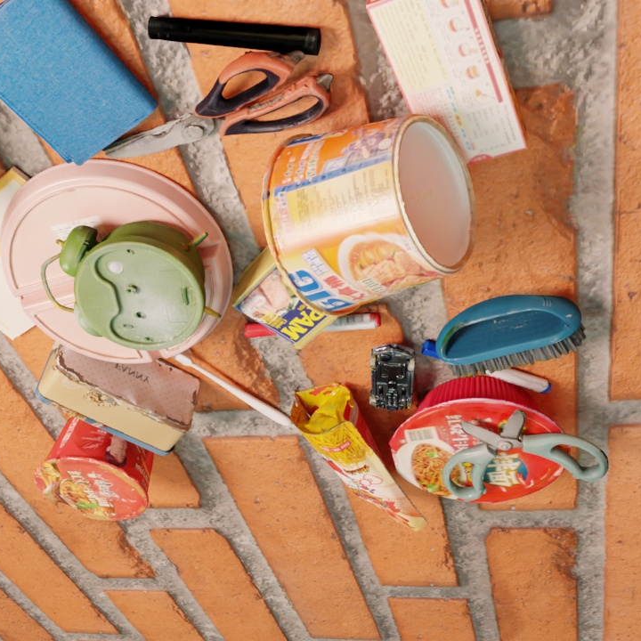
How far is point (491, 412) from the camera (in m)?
0.877
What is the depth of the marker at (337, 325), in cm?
84.9
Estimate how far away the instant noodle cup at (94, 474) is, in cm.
99.7
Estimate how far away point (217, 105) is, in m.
0.659
